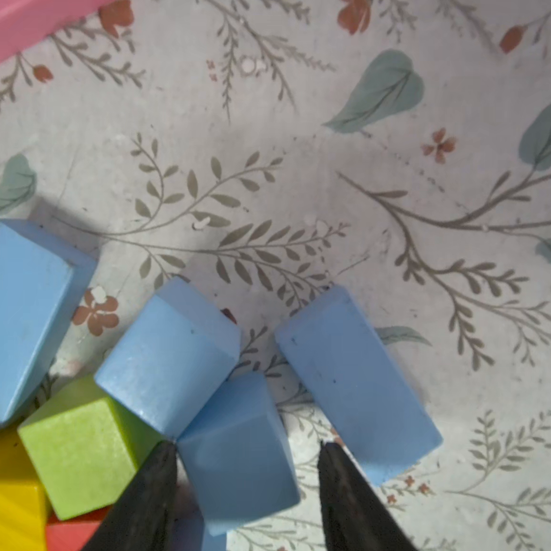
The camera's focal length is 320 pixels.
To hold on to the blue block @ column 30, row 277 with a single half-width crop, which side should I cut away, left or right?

right

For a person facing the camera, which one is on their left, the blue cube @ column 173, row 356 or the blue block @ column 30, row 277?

the blue cube

